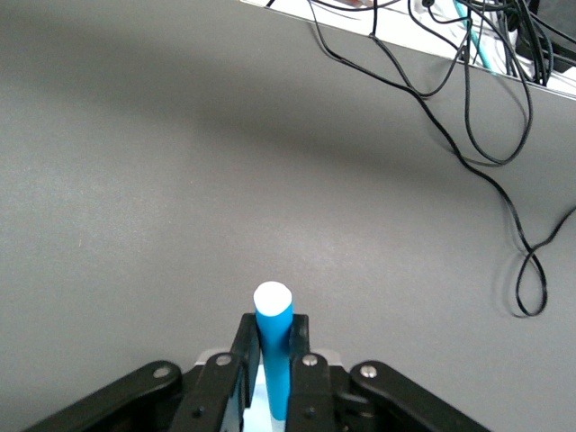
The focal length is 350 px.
[INFO] range to the bright blue marker: 142 millimetres.
